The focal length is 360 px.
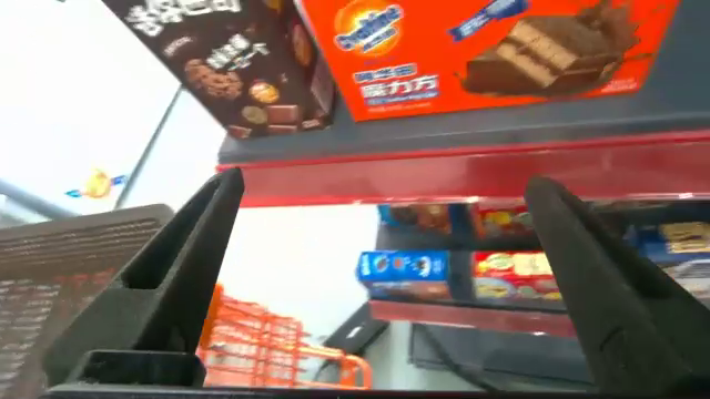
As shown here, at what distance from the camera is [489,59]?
0.21m

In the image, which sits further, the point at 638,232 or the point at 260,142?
the point at 638,232

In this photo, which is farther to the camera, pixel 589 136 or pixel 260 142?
pixel 260 142

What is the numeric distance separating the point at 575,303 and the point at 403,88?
180 mm

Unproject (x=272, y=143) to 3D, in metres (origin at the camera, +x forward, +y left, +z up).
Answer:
(0.302, 0.069, 0.050)

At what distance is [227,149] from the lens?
12.47 inches

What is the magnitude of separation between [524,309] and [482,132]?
42.6 centimetres

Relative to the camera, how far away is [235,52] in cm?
23.4

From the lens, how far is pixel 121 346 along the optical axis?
6.8cm

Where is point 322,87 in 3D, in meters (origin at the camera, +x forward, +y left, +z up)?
(0.276, 0.025, 0.089)

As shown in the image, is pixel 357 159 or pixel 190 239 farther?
pixel 357 159

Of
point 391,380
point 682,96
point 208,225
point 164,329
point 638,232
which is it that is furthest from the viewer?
point 391,380

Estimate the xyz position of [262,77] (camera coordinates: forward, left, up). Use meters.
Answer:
(0.250, 0.064, 0.088)

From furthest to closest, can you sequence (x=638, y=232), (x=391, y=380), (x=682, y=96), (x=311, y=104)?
(x=391, y=380), (x=638, y=232), (x=311, y=104), (x=682, y=96)

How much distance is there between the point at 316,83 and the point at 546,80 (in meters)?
0.15

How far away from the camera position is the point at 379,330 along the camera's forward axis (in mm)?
1100

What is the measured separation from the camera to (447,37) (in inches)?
8.06

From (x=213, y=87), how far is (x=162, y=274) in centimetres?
21.3

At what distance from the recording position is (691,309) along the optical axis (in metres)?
0.07

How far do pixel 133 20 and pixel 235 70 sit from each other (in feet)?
0.21

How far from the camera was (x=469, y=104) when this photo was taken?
243 millimetres

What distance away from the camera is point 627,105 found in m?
0.21

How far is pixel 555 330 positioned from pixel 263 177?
510 mm
